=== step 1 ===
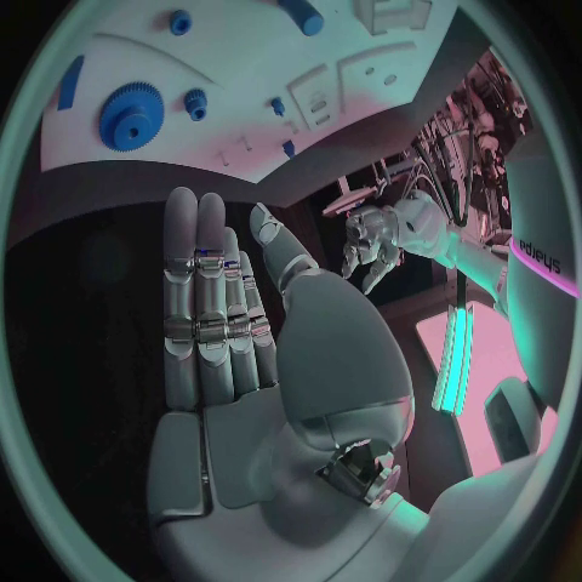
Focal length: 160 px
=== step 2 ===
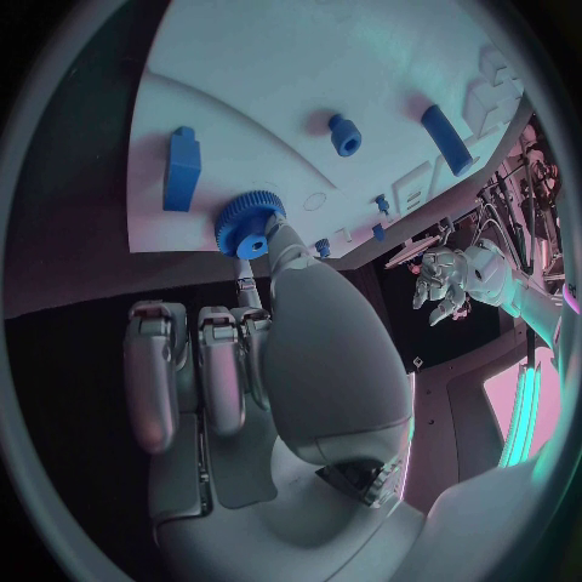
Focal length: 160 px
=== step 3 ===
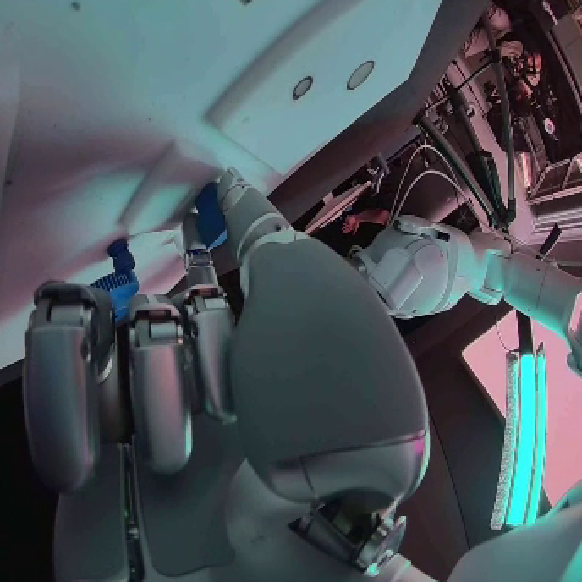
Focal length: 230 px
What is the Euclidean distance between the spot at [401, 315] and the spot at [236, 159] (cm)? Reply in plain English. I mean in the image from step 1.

My estimate is 286.6 cm.

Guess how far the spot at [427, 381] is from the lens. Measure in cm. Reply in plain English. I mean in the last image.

It's about 199.3 cm away.

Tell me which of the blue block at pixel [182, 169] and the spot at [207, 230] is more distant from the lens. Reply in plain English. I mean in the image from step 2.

The spot at [207, 230], by depth.

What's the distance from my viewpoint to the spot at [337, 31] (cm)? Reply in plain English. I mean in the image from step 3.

It's about 7.4 cm away.

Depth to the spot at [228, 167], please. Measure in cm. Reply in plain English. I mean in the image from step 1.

It's 24.9 cm away.

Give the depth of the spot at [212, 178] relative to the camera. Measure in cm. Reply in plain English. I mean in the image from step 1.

25.7 cm from the camera.

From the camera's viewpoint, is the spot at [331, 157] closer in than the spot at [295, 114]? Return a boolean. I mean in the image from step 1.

false

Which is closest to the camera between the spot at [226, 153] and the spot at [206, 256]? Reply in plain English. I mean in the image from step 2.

the spot at [226, 153]

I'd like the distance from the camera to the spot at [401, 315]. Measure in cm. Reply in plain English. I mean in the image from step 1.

The spot at [401, 315] sits about 226.8 cm away.

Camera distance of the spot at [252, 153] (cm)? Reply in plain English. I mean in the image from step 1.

Close to 24.2 cm.

